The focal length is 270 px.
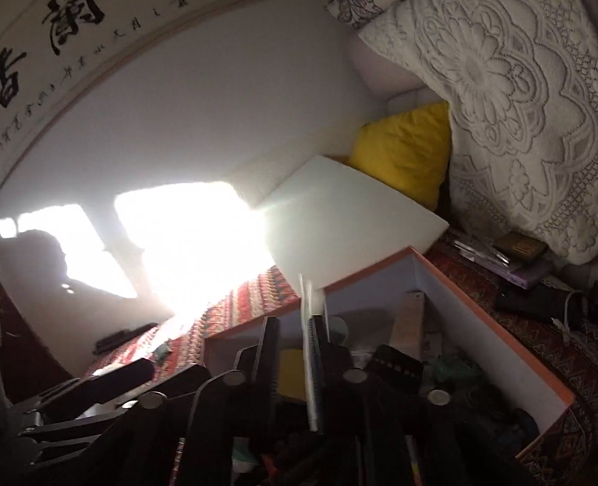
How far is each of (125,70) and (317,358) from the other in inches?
37.60

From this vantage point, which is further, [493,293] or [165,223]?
[165,223]

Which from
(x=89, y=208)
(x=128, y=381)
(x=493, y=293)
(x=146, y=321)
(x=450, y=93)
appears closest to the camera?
(x=128, y=381)

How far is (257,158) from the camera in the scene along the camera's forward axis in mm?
800

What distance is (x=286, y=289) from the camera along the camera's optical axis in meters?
0.660

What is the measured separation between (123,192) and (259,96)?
1.693ft

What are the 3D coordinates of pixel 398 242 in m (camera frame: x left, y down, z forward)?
(-0.186, -0.003, 0.487)

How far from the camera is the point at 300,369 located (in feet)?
1.163

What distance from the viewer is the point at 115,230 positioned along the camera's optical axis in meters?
0.746

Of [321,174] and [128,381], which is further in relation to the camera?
[321,174]

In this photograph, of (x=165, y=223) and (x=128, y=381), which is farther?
(x=165, y=223)

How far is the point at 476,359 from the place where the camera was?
0.818 feet

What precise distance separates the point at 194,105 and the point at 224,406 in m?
0.838

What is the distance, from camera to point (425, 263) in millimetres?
330

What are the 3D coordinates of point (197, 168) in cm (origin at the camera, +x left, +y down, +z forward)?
(30.6, -22.9, 76.4)

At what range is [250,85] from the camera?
2.363 feet

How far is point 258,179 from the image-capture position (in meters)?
0.821

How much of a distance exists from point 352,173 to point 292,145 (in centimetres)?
23.8

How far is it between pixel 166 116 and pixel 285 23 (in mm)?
483

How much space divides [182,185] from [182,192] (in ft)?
0.077

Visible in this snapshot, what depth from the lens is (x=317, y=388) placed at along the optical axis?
77 millimetres

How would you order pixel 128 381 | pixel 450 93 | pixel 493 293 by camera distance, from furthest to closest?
pixel 450 93
pixel 493 293
pixel 128 381

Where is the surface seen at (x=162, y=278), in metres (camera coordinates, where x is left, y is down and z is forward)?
(0.458, 0.117, 0.833)
